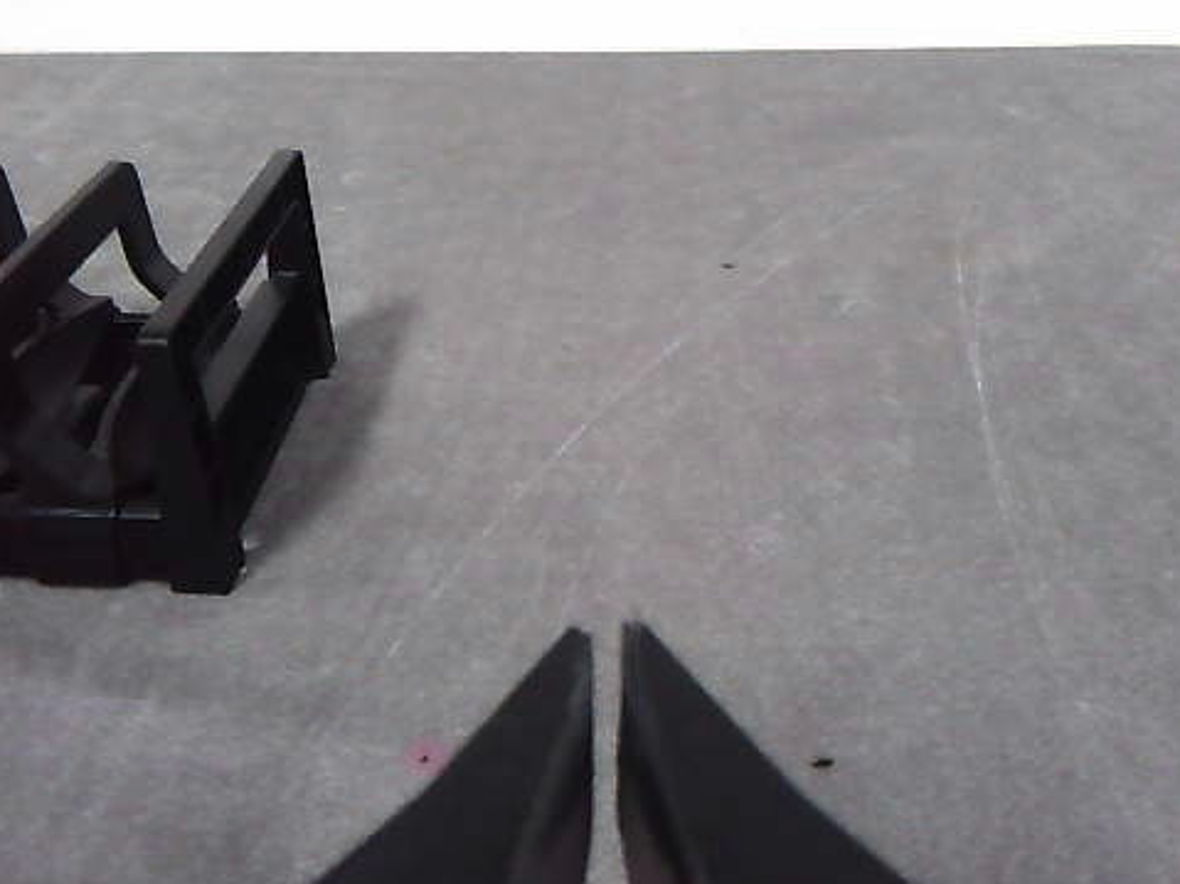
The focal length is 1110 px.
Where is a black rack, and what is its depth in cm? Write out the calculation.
Position in the image: (43, 432)
Opposite edges: (64, 205), (64, 582)
Apparent span = 582 - 205 = 377 px
Real span ≈ 10.4 cm
Distance from the camera = focal length × real span / apparent span = 1110 × 10.4 / 377 = 30.6 cm
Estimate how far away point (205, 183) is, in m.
0.515
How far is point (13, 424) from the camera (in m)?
0.280
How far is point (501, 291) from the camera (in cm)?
43.1
